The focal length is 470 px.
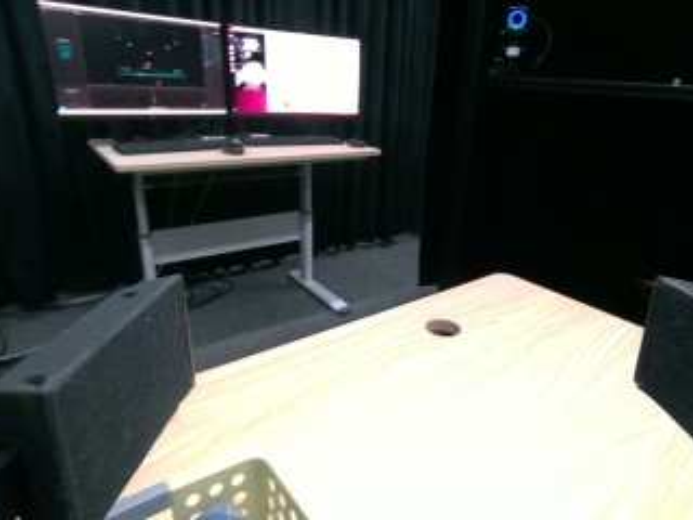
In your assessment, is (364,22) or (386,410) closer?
(386,410)

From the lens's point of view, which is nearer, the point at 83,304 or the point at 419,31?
the point at 83,304

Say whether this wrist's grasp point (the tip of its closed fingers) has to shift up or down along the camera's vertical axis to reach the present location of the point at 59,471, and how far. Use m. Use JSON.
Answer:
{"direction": "down", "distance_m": 0.019}

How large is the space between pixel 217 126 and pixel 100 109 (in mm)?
502

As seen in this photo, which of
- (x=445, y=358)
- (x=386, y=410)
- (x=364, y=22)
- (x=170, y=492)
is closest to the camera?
(x=170, y=492)

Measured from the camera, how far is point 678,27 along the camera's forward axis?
120.1 cm

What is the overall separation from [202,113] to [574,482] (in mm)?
1921

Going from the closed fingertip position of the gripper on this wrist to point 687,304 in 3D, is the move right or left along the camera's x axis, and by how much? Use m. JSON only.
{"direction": "right", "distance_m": 0.045}

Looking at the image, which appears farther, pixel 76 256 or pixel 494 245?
pixel 76 256

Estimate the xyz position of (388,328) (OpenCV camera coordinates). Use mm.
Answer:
(60, 95, 657)

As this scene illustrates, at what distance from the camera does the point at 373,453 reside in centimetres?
44.0

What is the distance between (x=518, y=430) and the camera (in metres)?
0.470

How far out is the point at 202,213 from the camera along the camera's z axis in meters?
2.269

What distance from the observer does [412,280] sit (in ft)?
8.317

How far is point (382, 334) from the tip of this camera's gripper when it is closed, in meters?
0.536

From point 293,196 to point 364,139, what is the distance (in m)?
0.578

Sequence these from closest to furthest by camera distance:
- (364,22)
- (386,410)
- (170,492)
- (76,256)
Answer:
(170,492) < (386,410) < (76,256) < (364,22)

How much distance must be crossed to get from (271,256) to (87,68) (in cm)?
133.2

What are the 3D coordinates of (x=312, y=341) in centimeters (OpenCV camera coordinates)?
(-4.3, 10.7, 62.1)

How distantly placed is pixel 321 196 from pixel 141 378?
265.6cm

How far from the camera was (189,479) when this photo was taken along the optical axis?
12.07 inches

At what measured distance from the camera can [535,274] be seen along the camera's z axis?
5.778 feet

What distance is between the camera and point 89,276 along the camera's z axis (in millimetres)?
2219

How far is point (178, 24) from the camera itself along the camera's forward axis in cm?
181.7

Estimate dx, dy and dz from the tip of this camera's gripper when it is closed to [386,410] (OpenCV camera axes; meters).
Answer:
(0.027, 0.152, 0.383)

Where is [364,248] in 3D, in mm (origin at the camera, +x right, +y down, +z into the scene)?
(122, -76, 2998)

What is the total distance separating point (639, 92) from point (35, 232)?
226.2cm
